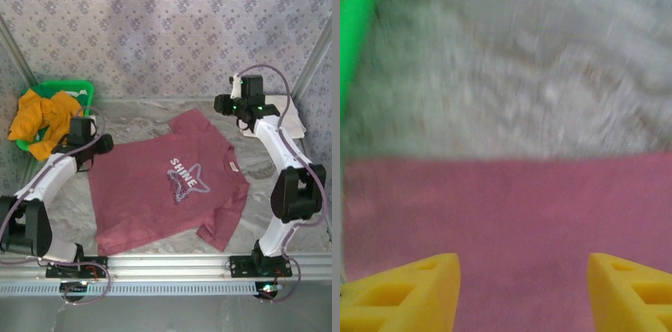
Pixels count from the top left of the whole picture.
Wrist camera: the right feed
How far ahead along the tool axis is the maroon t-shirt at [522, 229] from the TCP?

Roughly 5.0 inches ahead of the tips.

